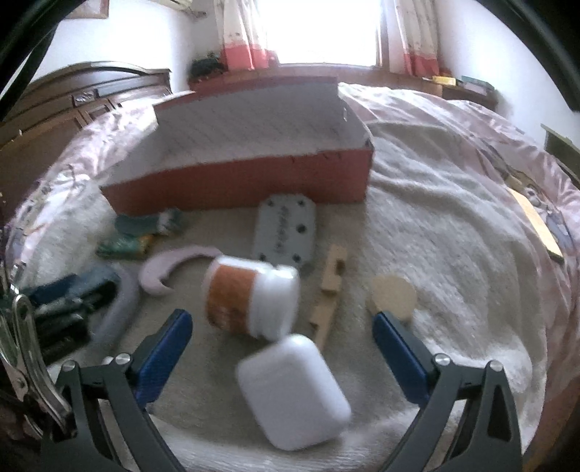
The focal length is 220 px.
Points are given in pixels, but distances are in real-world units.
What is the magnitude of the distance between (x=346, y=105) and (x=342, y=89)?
0.988 feet

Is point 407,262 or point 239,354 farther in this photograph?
point 407,262

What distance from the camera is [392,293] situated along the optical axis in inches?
4.90

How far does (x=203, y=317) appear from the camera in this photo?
5.16 inches

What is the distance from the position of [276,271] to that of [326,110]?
0.852ft

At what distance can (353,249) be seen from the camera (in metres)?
0.15

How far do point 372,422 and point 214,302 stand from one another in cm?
10.3

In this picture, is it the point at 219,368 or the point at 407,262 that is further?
the point at 407,262

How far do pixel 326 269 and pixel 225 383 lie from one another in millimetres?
94

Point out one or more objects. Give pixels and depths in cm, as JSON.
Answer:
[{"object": "notched wooden stick", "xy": [328, 291], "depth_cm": 13.2}, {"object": "grey holed plate", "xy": [285, 229], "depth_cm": 15.8}, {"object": "wooden disc", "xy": [392, 296], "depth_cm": 12.3}, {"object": "orange-labelled white jar", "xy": [250, 298], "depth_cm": 10.0}, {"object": "white earbud case", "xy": [294, 392], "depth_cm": 7.8}]

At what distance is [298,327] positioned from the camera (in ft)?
0.40

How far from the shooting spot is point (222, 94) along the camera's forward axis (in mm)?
247

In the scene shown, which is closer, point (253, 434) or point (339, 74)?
point (253, 434)

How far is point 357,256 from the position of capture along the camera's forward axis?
5.89 inches

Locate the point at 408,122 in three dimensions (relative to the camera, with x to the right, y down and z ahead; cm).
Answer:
(23.3, -22.9, 30.6)

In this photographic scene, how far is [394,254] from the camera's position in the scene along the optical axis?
0.482ft

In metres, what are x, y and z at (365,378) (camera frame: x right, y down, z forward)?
(0.046, 0.069, 0.097)

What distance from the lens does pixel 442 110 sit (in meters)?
0.38
